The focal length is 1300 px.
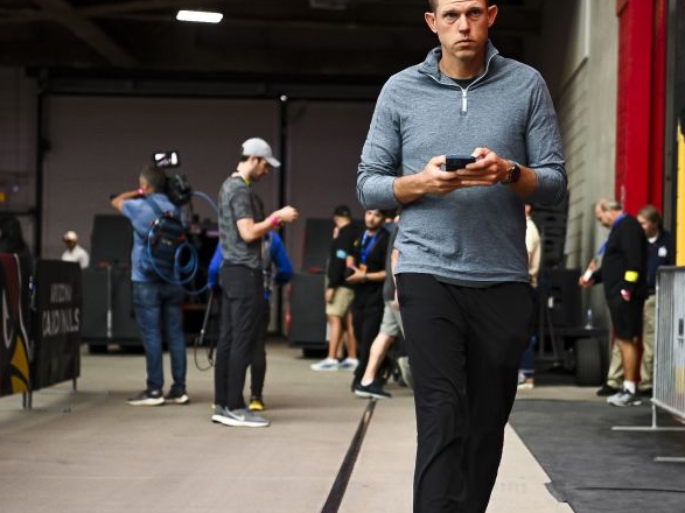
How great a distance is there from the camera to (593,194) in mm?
14319

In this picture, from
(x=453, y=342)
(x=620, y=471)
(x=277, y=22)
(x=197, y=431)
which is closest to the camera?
(x=453, y=342)

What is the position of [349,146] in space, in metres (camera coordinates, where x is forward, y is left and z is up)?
(25.79, -0.15, 2.18)

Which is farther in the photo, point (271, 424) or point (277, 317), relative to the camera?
point (277, 317)

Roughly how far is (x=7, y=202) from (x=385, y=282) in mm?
16549

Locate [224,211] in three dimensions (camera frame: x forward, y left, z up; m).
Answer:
(8.36, 0.75, 0.29)

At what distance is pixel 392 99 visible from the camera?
3734 mm

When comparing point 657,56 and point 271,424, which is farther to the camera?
point 657,56

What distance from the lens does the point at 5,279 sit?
8.62 meters

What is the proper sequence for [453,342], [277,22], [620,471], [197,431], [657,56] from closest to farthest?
[453,342] < [620,471] < [197,431] < [657,56] < [277,22]

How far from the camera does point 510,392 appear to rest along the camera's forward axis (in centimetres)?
365

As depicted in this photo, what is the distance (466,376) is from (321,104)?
2231cm

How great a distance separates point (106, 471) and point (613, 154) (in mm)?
7737

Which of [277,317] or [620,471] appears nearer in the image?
[620,471]

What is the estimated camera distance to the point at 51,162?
2557cm

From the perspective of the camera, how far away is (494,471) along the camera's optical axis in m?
3.74

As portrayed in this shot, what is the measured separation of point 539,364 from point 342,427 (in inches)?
193

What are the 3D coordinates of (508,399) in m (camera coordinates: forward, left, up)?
(3.65, -0.47, -0.41)

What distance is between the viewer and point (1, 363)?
333 inches

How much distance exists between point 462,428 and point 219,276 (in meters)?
4.94

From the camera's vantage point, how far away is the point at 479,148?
3.37 meters

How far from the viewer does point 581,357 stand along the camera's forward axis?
39.6 ft

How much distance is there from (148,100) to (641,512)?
2156 centimetres
